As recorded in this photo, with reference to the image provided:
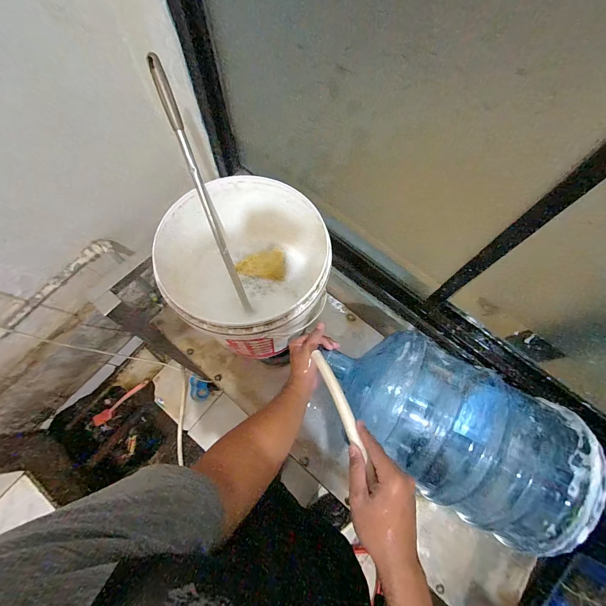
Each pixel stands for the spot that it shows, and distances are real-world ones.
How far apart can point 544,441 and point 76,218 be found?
124.8 centimetres

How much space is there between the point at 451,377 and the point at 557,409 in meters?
0.213

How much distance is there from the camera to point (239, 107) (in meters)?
0.709

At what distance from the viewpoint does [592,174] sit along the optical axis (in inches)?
13.31

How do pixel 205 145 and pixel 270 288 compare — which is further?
pixel 205 145

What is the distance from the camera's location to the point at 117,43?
76.5 centimetres

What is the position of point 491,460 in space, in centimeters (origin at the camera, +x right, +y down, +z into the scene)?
(28.2, 23.7, 46.4)

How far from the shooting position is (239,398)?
751 mm

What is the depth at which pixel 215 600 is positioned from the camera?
34.8cm

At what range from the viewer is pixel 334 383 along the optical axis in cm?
48.6

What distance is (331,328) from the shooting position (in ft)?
2.709

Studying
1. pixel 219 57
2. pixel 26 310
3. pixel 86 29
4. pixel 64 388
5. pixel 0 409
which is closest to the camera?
pixel 219 57

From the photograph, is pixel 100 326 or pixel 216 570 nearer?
pixel 216 570

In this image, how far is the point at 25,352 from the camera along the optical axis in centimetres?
100.2

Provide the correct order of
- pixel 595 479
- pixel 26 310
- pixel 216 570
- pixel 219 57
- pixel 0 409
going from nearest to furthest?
pixel 216 570 → pixel 595 479 → pixel 219 57 → pixel 26 310 → pixel 0 409

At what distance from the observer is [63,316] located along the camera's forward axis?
3.282ft

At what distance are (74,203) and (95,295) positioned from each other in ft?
0.988

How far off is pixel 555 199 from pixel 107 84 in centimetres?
103.2

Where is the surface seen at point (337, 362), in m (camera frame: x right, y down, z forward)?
(0.069, 0.118, 0.611)

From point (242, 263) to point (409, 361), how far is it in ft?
1.446

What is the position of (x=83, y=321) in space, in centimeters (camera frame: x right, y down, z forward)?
(-75.7, 6.3, 106.3)

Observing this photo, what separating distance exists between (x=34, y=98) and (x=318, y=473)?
3.492 ft

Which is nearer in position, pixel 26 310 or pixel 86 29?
pixel 86 29
